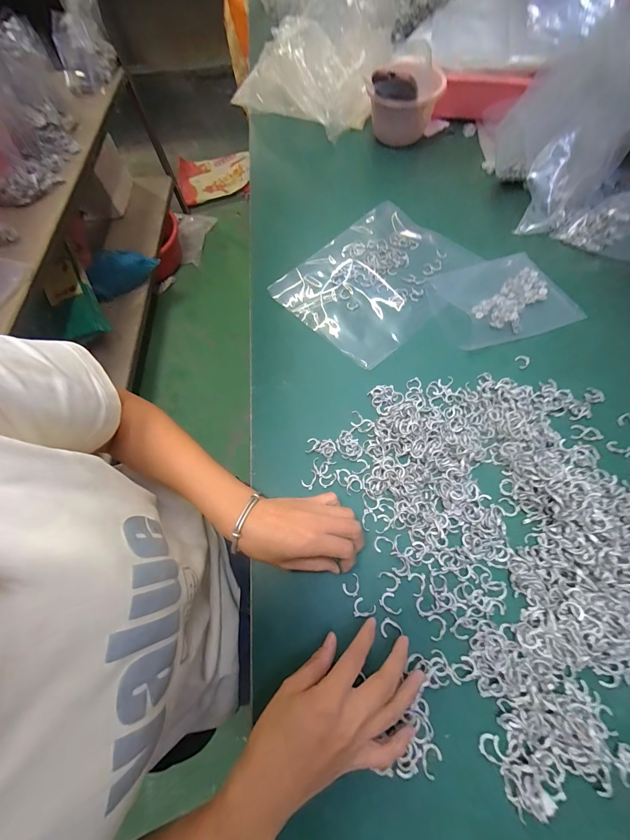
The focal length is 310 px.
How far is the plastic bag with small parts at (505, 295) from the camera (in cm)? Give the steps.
Edges: (438, 323), (558, 287)
Physical size ≈ 18.8 cm
Apparent size = √((558 − 438)² + (323 − 287)²) = 125 px
Distance from the camera = focal length × physical size / apparent size = 310 × 18.8 / 125 = 46.6 cm
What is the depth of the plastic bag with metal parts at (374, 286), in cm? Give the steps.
Edges: (417, 224), (318, 334)
Physical size ≈ 23.8 cm
Apparent size = √((417 − 318)² + (334 − 224)²) = 148 px
Distance from the camera = focal length × physical size / apparent size = 310 × 23.8 / 148 = 49.9 cm
